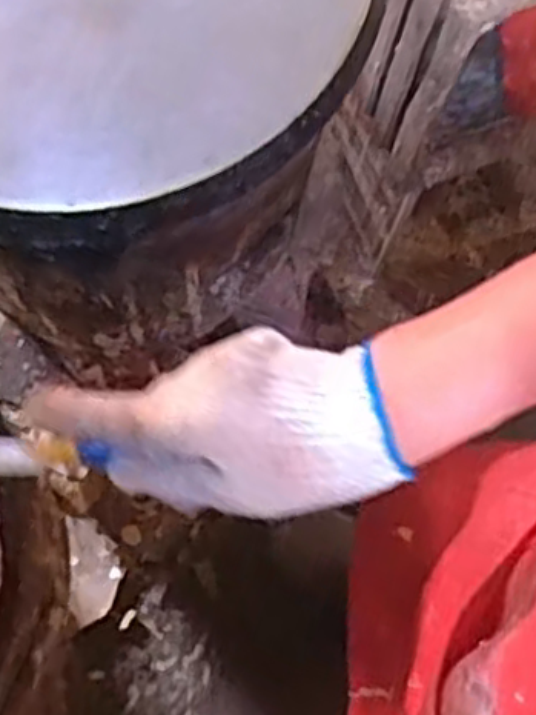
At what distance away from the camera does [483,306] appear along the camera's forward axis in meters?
0.46

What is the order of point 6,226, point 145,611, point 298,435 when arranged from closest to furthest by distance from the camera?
1. point 298,435
2. point 6,226
3. point 145,611

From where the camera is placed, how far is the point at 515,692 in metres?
0.43

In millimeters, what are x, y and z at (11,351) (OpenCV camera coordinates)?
(-239, -6, 905)

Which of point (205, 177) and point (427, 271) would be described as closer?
point (205, 177)

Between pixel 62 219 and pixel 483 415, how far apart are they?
0.840 ft

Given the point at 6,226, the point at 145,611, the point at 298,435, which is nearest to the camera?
the point at 298,435

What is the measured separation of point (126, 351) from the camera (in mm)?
907

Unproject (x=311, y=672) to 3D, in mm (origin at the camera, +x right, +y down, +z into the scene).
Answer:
(51, 395, 1344)

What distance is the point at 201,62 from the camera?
22.27 inches

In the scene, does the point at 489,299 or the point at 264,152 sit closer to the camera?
the point at 489,299

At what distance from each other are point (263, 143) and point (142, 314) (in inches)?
11.95

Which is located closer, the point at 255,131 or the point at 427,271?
the point at 255,131

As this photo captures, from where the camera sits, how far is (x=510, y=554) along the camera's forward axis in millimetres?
516

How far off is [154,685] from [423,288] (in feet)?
2.05

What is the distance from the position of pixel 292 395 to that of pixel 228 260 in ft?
1.08

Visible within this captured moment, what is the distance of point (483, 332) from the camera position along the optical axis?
0.45m

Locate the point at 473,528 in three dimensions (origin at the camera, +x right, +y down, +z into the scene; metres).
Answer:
(0.111, 0.091, 0.572)

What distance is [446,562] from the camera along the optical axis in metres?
0.59

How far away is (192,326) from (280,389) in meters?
0.46

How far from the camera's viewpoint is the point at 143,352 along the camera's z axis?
91.0 centimetres

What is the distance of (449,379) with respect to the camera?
456 mm

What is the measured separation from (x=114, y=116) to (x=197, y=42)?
0.227 feet
